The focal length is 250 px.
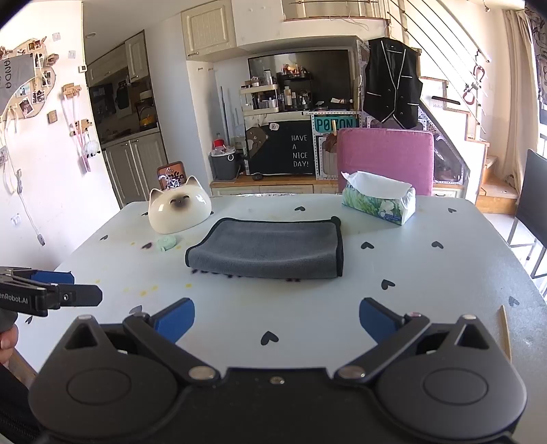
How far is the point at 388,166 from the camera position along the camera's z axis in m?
1.665

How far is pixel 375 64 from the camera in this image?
1425mm

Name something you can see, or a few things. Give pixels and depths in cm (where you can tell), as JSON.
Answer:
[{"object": "thin wooden stick", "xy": [505, 331]}, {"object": "NICE DAY", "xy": [291, 150], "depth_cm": 206.8}]

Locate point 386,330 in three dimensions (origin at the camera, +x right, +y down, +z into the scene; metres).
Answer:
(0.046, 0.040, 0.097)

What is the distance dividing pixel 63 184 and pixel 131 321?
1.329m

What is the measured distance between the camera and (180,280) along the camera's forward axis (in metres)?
0.457

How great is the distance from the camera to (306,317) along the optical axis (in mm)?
357

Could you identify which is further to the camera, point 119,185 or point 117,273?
point 119,185

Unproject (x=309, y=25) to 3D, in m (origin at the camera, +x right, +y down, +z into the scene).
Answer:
(0.223, -1.557, 1.380)

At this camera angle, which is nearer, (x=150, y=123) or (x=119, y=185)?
(x=150, y=123)

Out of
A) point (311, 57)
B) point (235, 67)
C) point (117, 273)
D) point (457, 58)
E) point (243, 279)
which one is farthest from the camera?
point (235, 67)

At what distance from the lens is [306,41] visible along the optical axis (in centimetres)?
157.8

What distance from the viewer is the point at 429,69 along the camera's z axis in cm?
136.0

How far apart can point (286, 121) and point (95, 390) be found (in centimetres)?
214.1

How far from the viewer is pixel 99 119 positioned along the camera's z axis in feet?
8.300

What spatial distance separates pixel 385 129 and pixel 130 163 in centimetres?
251.5

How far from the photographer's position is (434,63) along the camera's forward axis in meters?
1.318

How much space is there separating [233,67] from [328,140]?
48.96 inches
